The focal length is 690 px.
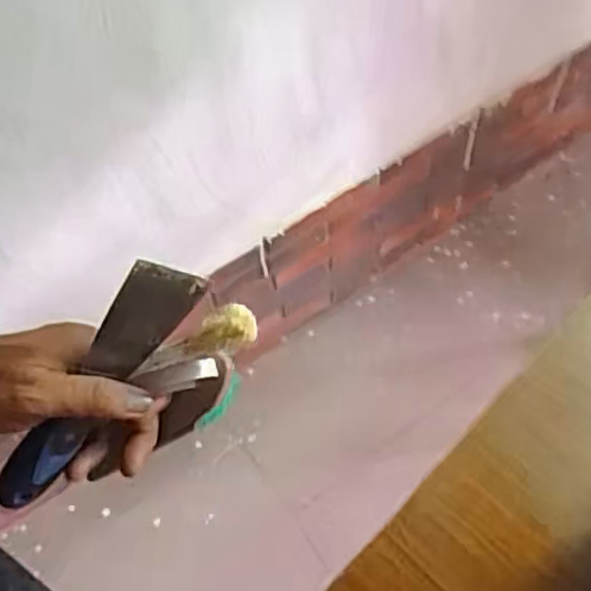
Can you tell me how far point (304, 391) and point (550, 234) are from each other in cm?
62.5

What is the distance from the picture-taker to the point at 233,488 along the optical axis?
1334mm

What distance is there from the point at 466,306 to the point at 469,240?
17.7 cm

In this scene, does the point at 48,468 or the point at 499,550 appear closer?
the point at 48,468

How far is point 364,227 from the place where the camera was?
4.242 feet

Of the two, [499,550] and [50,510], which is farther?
[50,510]

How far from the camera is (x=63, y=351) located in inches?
16.01

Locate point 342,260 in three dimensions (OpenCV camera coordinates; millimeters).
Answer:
(91, -68, 1334)

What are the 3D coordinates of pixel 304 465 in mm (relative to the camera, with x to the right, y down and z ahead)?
(18, 327, 1347)

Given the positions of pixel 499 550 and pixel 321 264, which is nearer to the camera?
pixel 499 550

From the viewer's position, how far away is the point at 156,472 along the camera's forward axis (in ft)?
4.417

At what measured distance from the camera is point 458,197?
1445mm

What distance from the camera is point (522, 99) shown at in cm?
135.7

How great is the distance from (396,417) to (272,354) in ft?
0.943

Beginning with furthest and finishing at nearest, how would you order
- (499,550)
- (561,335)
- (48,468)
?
(561,335) → (499,550) → (48,468)

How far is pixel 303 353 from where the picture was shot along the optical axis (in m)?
1.454

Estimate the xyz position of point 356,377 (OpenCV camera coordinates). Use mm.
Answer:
(126, 168, 1420)

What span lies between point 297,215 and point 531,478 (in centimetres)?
65.2

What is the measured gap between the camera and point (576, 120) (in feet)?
5.139

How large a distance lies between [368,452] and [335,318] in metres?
0.289

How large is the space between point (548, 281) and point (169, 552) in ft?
3.023

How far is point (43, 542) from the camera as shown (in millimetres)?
1304

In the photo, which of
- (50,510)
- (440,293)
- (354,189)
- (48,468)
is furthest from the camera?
(440,293)
